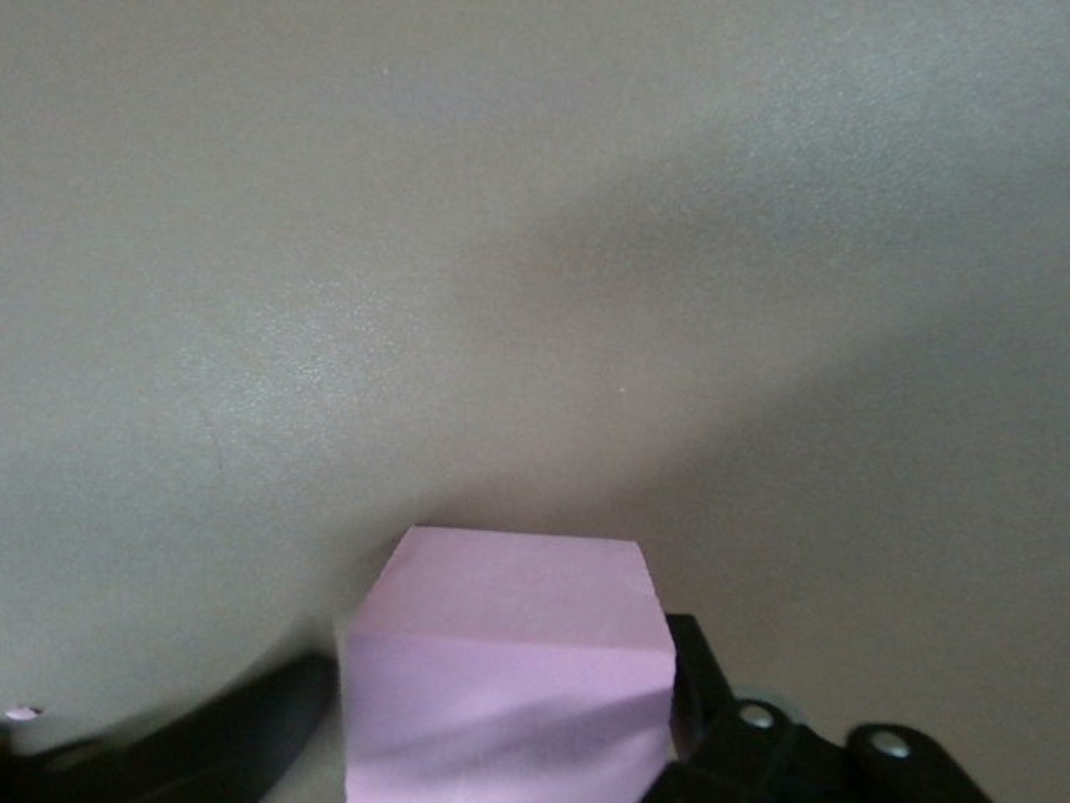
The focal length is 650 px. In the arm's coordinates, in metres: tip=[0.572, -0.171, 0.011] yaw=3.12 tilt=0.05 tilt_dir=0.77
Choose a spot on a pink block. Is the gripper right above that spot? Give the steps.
Pink block: at (502, 670)
Going straight down, the gripper lands at: (499, 653)
Offset right in the picture ≈ 0.006 m
Offset up in the picture ≈ 0.020 m (as if seen from straight overhead; perspective puts the point's pixel below the landing spot)
Picture right, in the arm's axes = (cos(yaw), sin(yaw)) = (cos(3.12), sin(3.12)) = (-1.000, 0.022)
Picture up, in the arm's axes = (-sin(yaw), cos(yaw)) = (-0.022, -1.000)
Move = offset right · picture right + offset up · picture up = 0.006 · (-1.000, 0.022) + 0.020 · (-0.022, -1.000) = (-0.006, -0.020) m
New position = tip + move = (0.572, -0.171) + (-0.006, -0.020) = (0.566, -0.191) m
Length of the move = √((-0.006)² + (-0.020)²) = 0.021 m
Lined up (within 0.02 m)? 0.021 ≥ 0.02, so no
